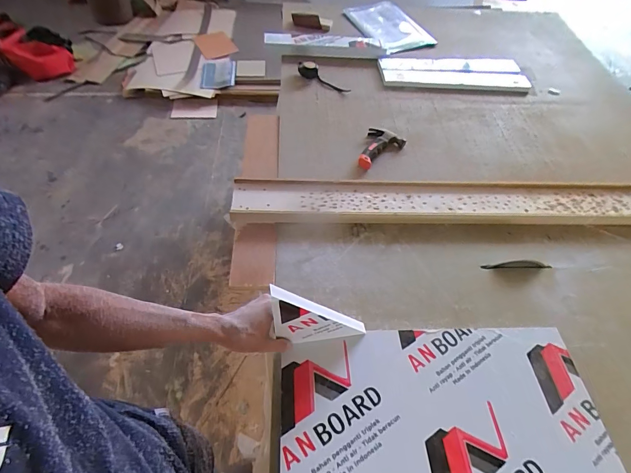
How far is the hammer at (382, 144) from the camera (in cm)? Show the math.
Edges: (380, 128), (366, 170)
Physical size across the line of sight ≈ 12.1 cm
Size in the image = sqrt((380 - 366)^2 + (170 - 128)^2) = 44 px
Focal length ≈ 360 px
Depth = focal length * physical size / size in the image = 360 * 12.1 / 44 = 99.0 cm
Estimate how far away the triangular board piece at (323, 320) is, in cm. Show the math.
Edges: (269, 292), (365, 333)
Physical size across the line of sight ≈ 16.3 cm
Size in the image = sqrt((365 - 269)^2 + (333 - 292)^2) = 104 px
Depth = focal length * physical size / size in the image = 360 * 16.3 / 104 = 56.4 cm
